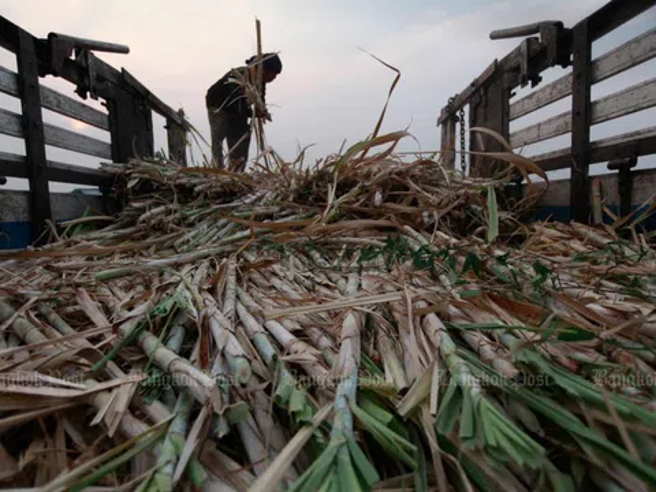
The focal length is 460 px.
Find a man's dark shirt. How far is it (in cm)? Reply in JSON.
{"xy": [231, 94], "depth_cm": 429.2}
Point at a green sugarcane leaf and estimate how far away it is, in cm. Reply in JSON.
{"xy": [386, 438], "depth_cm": 90.0}
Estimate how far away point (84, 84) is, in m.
2.95
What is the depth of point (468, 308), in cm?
117.0
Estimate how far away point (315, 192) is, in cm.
221.7
